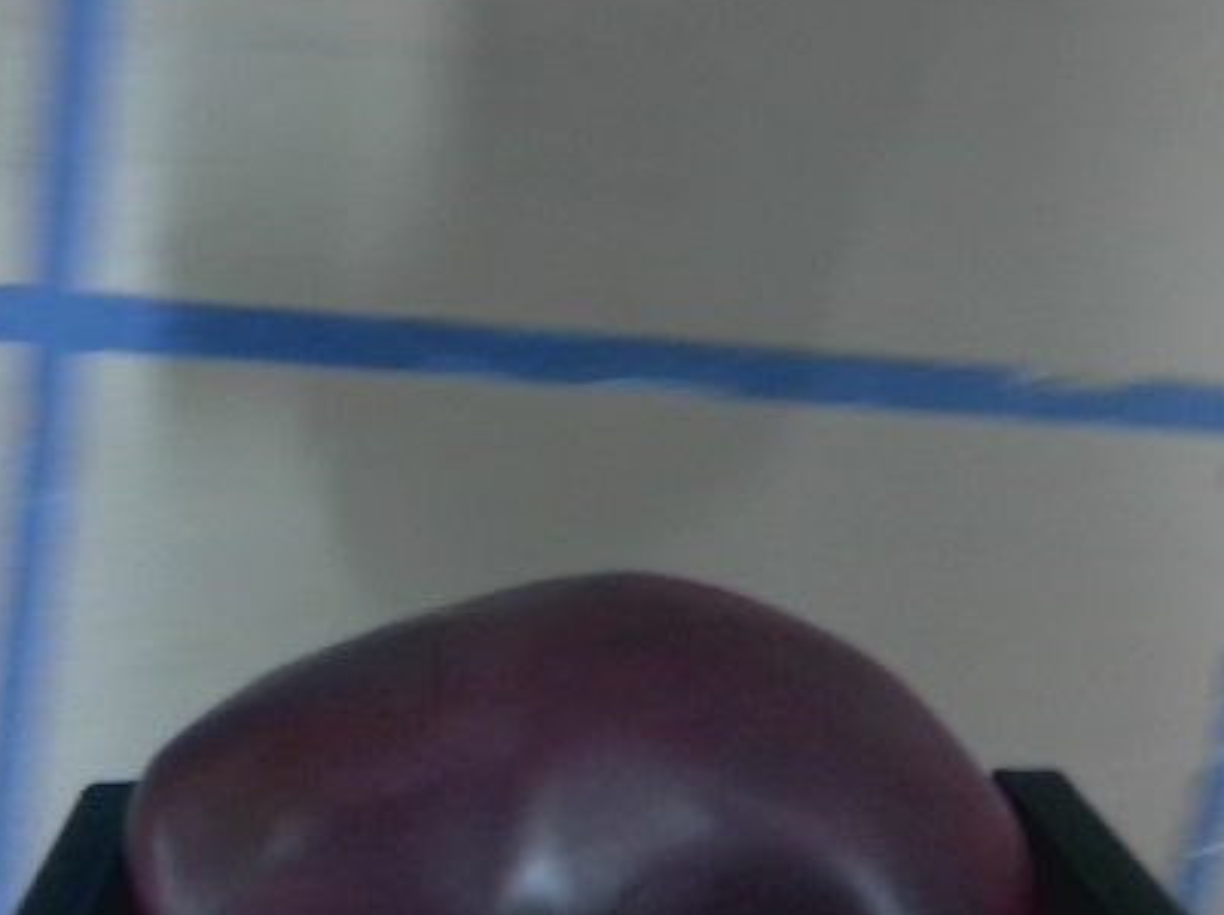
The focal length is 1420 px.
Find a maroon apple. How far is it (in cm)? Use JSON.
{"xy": [612, 800], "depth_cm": 13.1}
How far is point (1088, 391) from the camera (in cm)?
27.0
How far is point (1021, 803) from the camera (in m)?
0.139
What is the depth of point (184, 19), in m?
0.236
